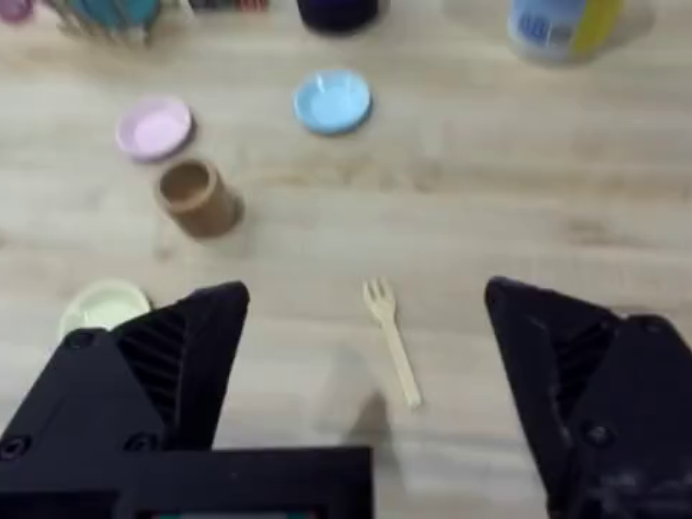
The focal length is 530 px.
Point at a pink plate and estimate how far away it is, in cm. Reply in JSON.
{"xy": [156, 124], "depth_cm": 55.6}
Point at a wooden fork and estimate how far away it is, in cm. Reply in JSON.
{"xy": [376, 289], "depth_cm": 45.2}
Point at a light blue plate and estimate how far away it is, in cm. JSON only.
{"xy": [332, 101], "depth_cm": 55.3}
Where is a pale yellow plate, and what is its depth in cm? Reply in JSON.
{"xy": [111, 302], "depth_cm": 46.7}
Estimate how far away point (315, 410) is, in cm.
41.8
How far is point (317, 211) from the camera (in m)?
0.498
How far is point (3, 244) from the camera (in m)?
0.508
